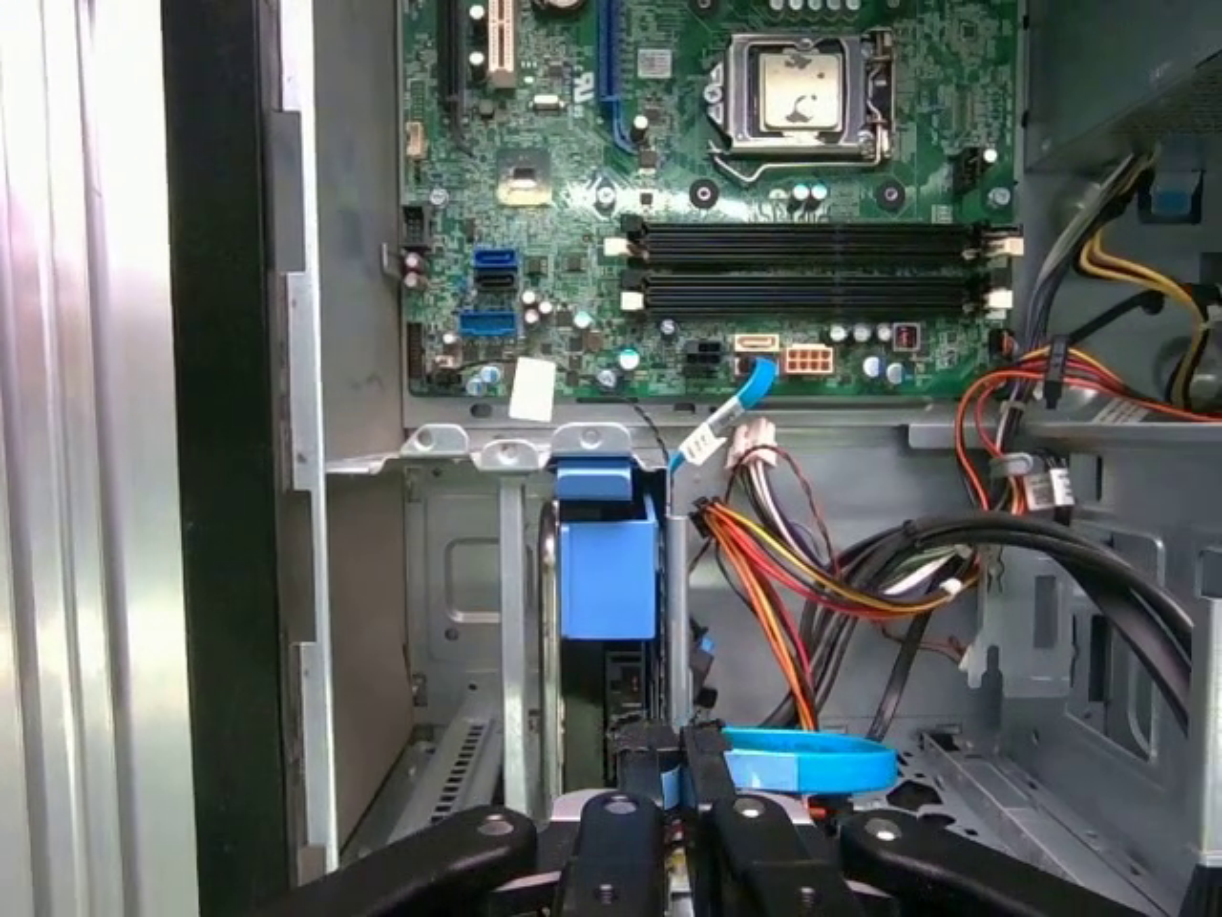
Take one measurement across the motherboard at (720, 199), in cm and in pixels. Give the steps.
Real size ≈ 25.0 cm
Endpoints: (401, 199), (1012, 199)
Size in the image = 1012 − 401 = 611 px
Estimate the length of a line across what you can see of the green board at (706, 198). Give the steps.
Real size ≈ 24.6 cm
Endpoints: (403, 198), (1005, 198)
Size in the image = 1005 − 403 = 602 px
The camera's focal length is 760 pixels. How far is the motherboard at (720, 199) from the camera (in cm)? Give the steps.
Distance from the camera = focal length × real size ÷ size in the image = 760 × 25.0 ÷ 611 = 31.1 cm
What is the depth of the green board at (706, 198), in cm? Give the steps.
Distance from the camera = focal length × real size ÷ size in the image = 760 × 24.6 ÷ 602 = 31.1 cm
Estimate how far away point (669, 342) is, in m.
0.31
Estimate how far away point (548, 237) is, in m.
0.31
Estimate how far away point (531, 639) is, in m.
0.18
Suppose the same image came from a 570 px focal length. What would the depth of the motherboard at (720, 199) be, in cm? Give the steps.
Distance from the camera = focal length × real size ÷ size in the image = 570 × 25.0 ÷ 611 = 23.3 cm
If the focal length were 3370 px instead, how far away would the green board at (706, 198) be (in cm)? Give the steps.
Distance from the camera = focal length × real size ÷ size in the image = 3370 × 24.6 ÷ 602 = 137.7 cm
